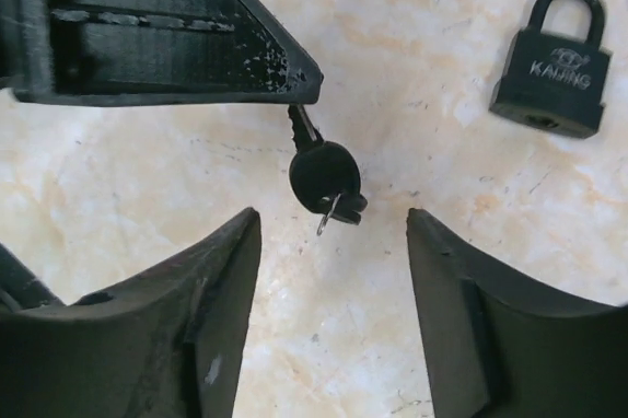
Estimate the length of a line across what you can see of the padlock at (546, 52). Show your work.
Real size ≈ 5.2 cm
Opposite edges: (512, 43), (607, 69)
Apparent size = √((607 − 512)² + (69 − 43)²) = 98 px
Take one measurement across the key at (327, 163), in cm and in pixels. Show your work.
Real size ≈ 2.4 cm
Opposite edges: (289, 174), (351, 157)
Apparent size = √((351 − 289)² + (174 − 157)²) = 64 px
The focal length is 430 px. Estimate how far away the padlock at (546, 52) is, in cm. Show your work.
Depth = focal length × real size / apparent size = 430 × 5.2 / 98 = 22.8 cm
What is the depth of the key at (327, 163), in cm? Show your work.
Depth = focal length × real size / apparent size = 430 × 2.4 / 64 = 16.1 cm
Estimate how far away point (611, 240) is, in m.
0.241
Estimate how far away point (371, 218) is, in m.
0.253
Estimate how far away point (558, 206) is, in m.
0.246
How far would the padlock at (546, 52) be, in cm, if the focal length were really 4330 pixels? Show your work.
Depth = focal length × real size / apparent size = 4330 × 5.2 / 98 = 229.8 cm
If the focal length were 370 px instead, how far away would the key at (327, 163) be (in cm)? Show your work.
Depth = focal length × real size / apparent size = 370 × 2.4 / 64 = 13.9 cm
